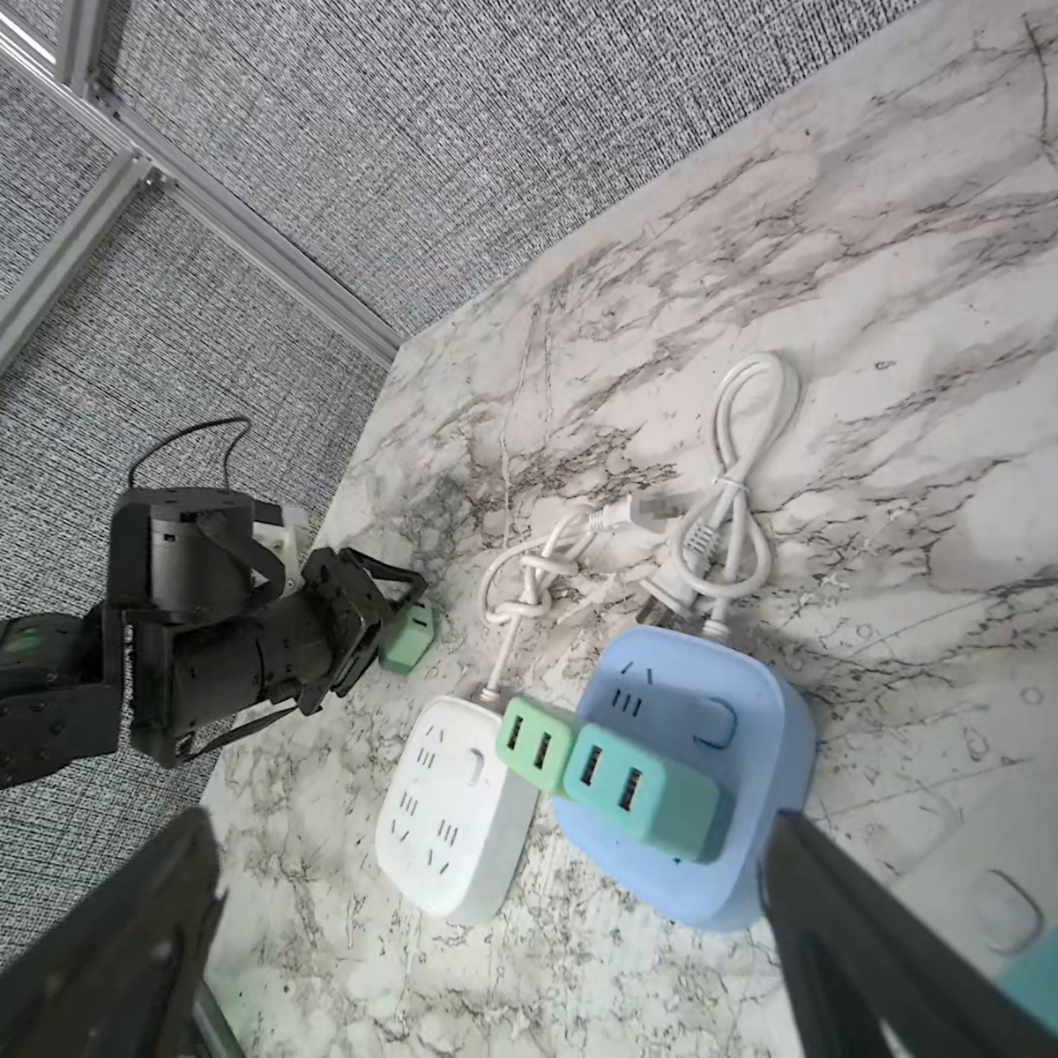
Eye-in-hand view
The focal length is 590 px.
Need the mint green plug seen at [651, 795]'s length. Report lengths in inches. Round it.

2 inches

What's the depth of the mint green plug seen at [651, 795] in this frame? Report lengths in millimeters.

194 millimeters

